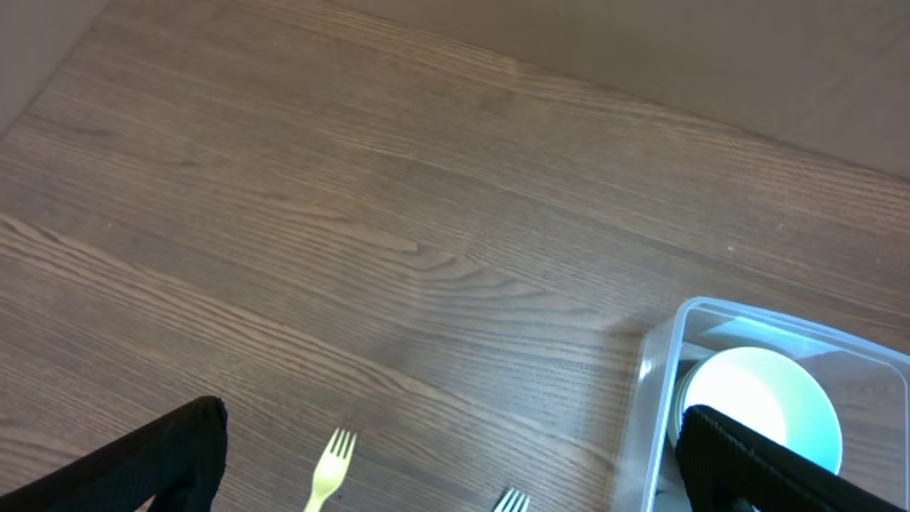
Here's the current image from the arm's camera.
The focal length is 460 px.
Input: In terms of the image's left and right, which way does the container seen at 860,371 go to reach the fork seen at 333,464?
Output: left
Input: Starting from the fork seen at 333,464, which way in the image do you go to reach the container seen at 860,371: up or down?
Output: up
